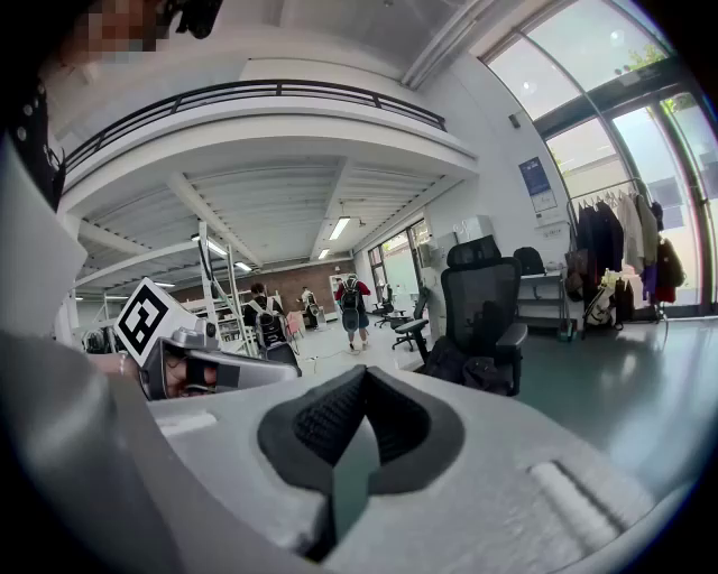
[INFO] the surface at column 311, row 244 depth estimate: 500 centimeters.
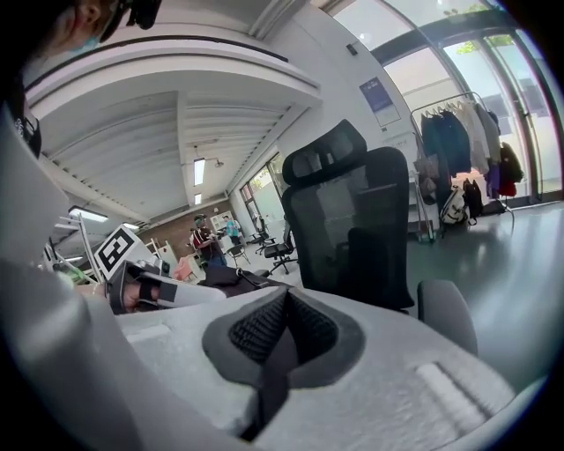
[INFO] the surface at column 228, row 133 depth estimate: 224 centimeters.
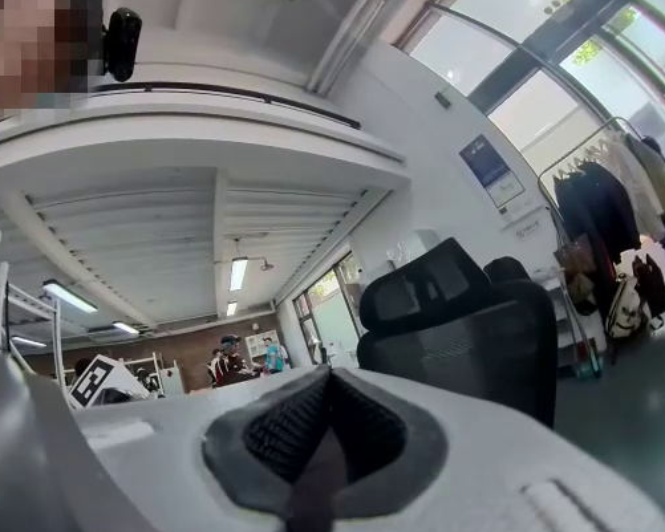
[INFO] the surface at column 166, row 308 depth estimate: 390 centimeters.
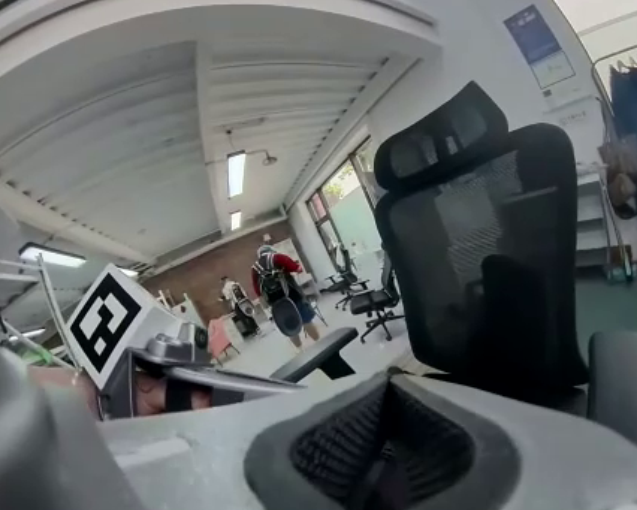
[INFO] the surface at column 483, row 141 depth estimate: 35 centimeters.
